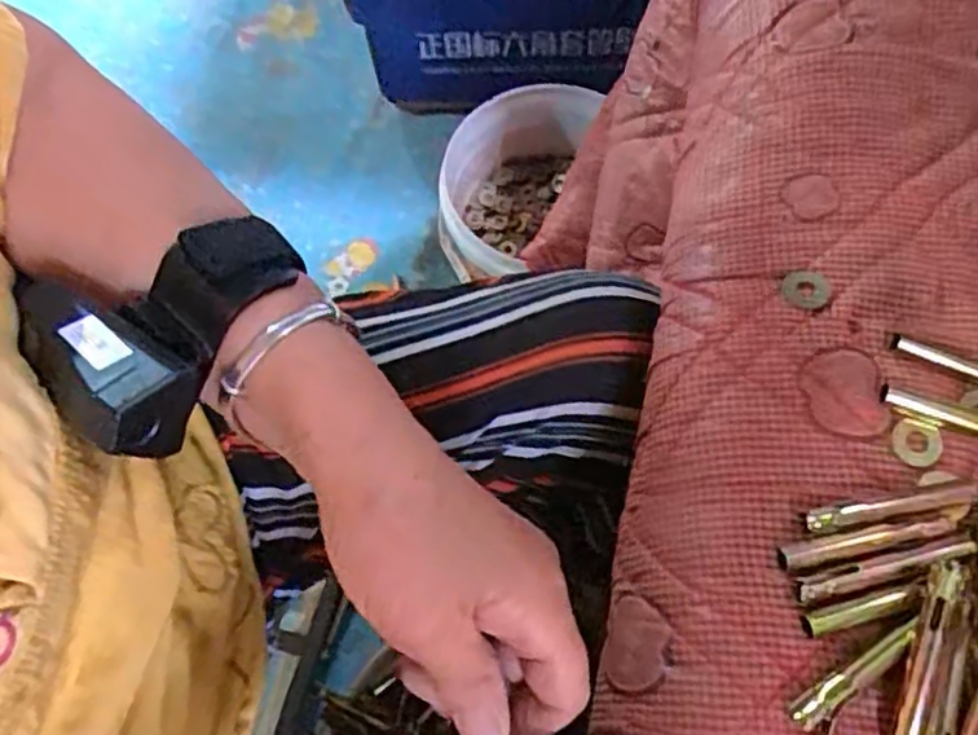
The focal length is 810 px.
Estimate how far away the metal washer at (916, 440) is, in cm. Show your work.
Opposite edges: (890, 442), (943, 442)
Real span: about 2.1 cm
Span in the image = 943 - 890 = 53 px
Distance = focal length * real span / span in the image = 810 * 2.1 / 53 = 32.1 cm
